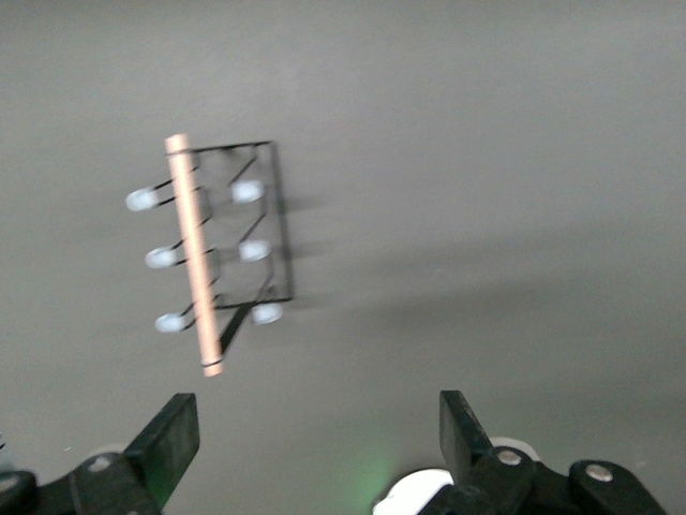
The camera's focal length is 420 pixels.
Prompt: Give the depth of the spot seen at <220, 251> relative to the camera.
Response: ~0.596 m

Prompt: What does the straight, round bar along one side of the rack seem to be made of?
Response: It seems to be made of wood.

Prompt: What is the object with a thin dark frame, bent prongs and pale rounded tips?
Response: A wire rack with hooks

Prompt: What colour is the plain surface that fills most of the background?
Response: The surface is grey.

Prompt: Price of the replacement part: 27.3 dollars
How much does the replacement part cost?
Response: The replacement part costs 27.3 dollars.

